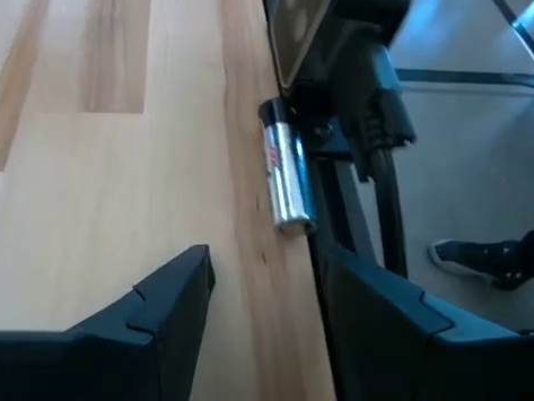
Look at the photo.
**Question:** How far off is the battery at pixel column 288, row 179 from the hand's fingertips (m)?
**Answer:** 0.027 m

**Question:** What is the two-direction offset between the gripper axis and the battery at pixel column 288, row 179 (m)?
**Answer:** right: 0.007 m, up: 0.024 m

